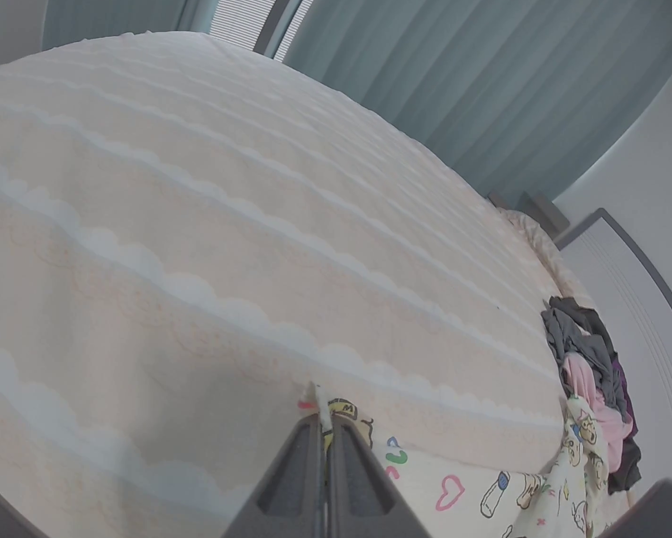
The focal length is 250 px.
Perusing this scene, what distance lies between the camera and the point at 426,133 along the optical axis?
3.750 feet

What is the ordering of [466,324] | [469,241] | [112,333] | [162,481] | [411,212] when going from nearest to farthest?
1. [162,481]
2. [112,333]
3. [466,324]
4. [411,212]
5. [469,241]

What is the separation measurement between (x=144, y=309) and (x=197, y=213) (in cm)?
7.2

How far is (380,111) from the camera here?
1095 millimetres

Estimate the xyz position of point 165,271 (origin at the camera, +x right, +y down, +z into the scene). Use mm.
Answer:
(-84, 0, 107)

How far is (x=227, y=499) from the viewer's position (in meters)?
0.061

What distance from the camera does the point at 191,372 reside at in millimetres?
86

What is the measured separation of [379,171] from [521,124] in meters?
1.281

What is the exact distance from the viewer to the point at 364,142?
449 millimetres

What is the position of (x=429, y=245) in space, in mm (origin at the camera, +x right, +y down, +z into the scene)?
(114, -29, 293)

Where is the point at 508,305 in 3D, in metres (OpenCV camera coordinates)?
(0.269, 0.051, 0.336)

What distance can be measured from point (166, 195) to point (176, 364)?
0.110m

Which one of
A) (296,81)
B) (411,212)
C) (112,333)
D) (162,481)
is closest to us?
(162,481)

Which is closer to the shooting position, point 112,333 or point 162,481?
point 162,481

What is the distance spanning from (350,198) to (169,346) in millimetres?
217

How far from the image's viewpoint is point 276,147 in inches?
9.84

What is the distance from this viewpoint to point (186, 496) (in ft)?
0.182

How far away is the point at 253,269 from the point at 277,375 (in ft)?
0.201

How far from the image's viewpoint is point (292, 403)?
3.93 inches

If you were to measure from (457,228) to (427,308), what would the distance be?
0.895ft

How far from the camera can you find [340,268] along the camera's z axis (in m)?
0.177

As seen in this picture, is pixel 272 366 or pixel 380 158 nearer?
pixel 272 366

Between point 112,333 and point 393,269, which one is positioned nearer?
point 112,333
